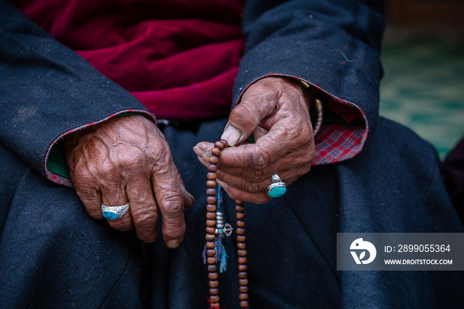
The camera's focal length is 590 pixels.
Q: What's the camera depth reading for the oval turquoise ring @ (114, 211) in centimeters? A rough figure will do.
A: around 51 cm
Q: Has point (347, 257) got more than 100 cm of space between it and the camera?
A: no
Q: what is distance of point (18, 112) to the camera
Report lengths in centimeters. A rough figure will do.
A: around 52 cm
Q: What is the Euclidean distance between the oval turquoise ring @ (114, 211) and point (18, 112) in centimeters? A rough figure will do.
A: around 12 cm
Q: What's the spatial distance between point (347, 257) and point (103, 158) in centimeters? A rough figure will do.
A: around 24 cm
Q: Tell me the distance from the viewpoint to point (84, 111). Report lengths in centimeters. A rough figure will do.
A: around 52 cm
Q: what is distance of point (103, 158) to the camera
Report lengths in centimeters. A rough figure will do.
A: around 51 cm
